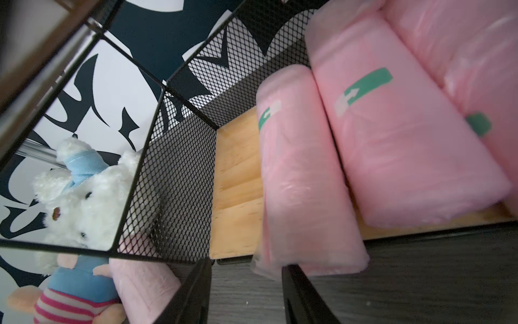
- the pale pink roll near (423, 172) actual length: 13.7 cm
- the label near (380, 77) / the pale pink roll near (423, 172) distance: 4.6 cm
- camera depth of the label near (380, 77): 8.7 cm
